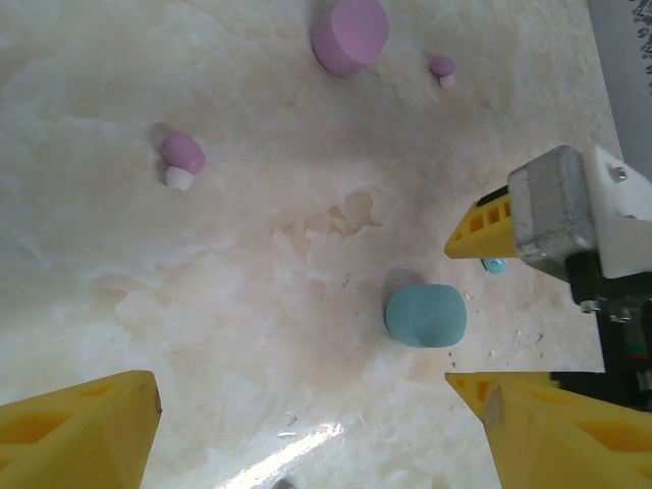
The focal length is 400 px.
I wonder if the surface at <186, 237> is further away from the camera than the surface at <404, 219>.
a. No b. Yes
a
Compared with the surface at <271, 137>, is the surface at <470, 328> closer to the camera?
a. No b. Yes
a
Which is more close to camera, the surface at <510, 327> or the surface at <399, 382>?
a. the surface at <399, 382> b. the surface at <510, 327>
a
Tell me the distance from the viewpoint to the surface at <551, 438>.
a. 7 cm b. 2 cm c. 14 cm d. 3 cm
a
